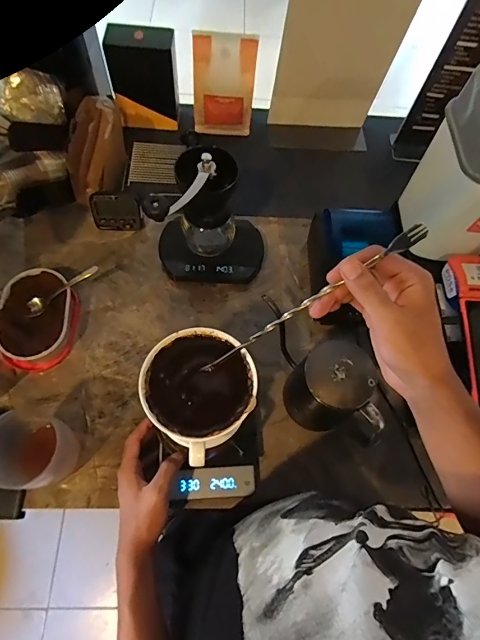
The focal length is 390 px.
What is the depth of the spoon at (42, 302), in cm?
59.2
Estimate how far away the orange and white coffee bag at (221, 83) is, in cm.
73.3
